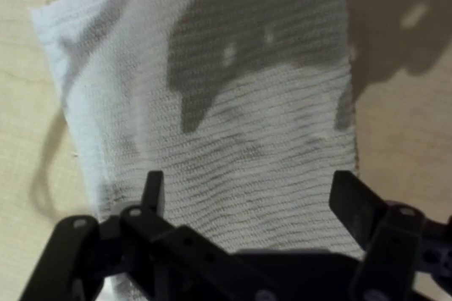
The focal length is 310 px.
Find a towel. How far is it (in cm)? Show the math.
Position in the image: (203, 86)
Opposite edges: (68, 127), (353, 127)
Size in the image = 353 − 68 = 285 px
True size ≈ 19.5 cm
Depth = focal length × true size ÷ size in the image = 310 × 19.5 ÷ 285 = 21.2 cm
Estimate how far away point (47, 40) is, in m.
0.207
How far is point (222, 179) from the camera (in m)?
0.219
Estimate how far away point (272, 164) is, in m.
0.216
